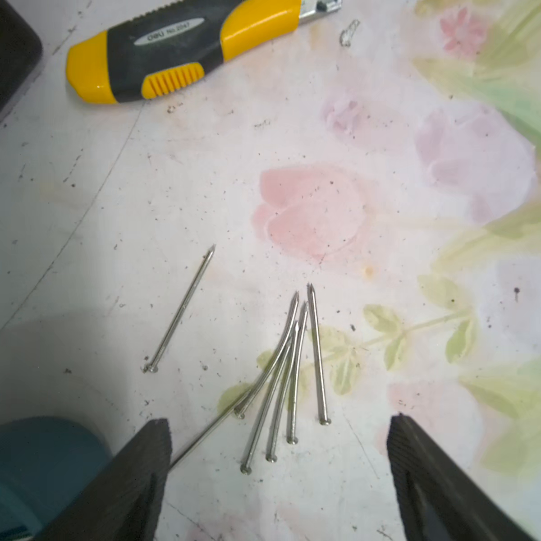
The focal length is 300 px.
the nail at pixel x=310, y=294 less than 7 cm from the end effector fingertips
Answer yes or no. no
In the left-right direction, how far is the yellow-and-black utility knife from the fingers? left 6.8 cm
How much do I need to move up or down, in my own frame, to center the gripper on the yellow-and-black utility knife? up 10.6 cm
